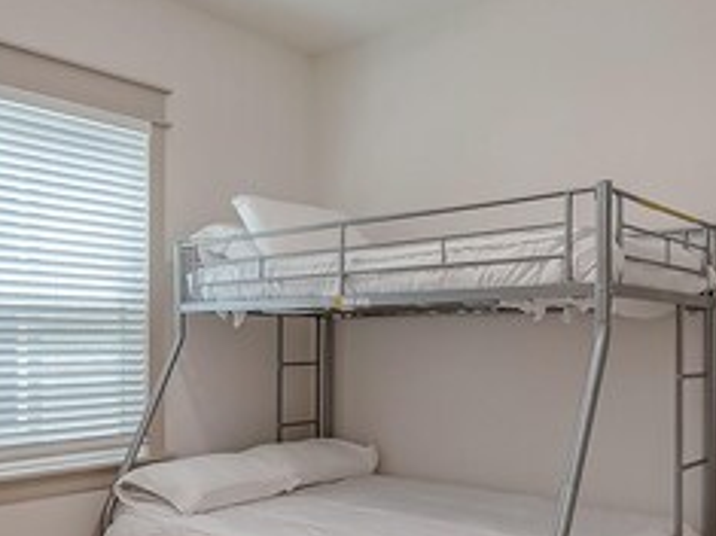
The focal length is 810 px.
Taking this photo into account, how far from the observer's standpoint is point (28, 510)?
2933mm

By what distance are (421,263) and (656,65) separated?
125cm

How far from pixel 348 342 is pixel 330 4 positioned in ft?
5.22

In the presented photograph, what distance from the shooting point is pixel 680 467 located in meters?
2.80

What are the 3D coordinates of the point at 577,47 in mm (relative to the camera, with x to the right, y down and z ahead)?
(874, -876, 3444)

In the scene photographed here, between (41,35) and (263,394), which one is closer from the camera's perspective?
(41,35)

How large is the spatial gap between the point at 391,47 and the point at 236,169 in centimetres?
97

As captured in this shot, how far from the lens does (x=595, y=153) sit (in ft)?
11.0

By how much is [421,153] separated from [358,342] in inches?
38.0

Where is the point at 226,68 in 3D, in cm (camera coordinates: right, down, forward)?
(-64, -92, 389)

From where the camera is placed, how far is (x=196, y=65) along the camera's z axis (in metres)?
3.73

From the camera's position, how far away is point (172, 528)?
2787 mm

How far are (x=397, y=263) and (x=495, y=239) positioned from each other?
36 cm

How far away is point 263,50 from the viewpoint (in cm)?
411

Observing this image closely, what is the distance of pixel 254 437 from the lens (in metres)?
3.86

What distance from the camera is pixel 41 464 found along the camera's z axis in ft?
9.90

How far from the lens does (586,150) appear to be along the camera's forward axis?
133 inches

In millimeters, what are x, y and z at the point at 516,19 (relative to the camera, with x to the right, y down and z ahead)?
(660, -1041, 3625)

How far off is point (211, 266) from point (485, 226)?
1210 mm
